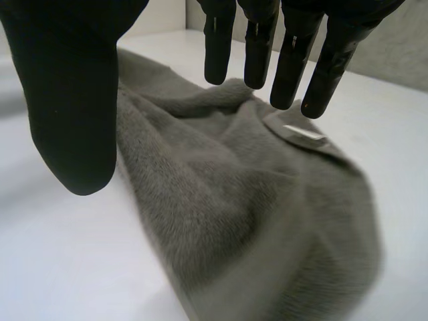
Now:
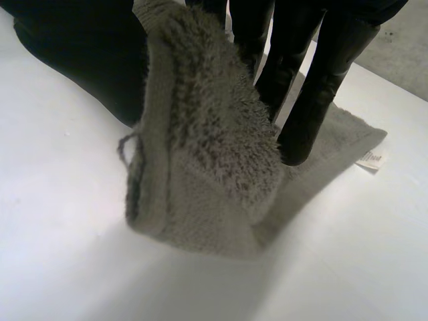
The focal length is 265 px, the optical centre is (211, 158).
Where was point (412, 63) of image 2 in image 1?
out of view
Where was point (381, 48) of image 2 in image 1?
[417, 78]
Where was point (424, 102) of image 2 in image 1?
out of view
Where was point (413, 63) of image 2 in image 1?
out of view
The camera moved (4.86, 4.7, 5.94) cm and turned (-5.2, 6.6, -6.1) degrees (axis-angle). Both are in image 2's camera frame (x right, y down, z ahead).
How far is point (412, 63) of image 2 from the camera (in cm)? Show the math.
Match in image 1: out of view, so can't triangulate
Estimated depth ≈ 52.8 cm
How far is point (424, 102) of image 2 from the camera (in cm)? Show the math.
Match in image 1: out of view, so can't triangulate
Estimated depth ≈ 51.9 cm
